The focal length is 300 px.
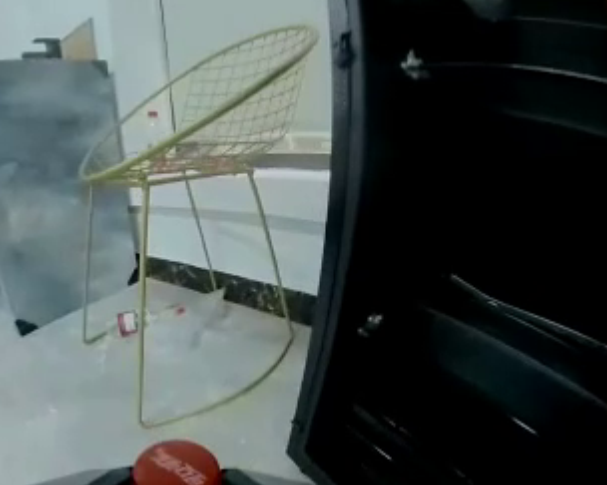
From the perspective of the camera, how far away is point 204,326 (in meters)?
0.732

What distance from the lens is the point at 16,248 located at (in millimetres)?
575

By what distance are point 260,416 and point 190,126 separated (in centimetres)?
47.9

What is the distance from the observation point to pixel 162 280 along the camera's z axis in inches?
39.11

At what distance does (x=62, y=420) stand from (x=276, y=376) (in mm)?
453

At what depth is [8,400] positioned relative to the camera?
372 mm

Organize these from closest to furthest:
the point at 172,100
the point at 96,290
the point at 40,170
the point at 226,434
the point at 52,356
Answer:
the point at 226,434, the point at 52,356, the point at 40,170, the point at 96,290, the point at 172,100

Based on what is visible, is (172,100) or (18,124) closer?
(18,124)

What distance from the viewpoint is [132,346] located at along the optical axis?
2.059 ft

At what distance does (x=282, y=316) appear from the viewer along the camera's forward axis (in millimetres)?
827

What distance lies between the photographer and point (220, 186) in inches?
31.02

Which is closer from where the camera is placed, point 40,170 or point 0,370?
point 0,370

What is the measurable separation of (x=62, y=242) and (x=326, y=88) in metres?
0.872

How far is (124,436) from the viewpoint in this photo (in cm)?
38.1

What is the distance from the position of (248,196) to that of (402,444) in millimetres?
614

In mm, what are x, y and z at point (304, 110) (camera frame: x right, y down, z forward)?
(18, -384, 926)

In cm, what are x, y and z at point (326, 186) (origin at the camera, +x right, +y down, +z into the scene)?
(4.9, -11.6, 67.8)
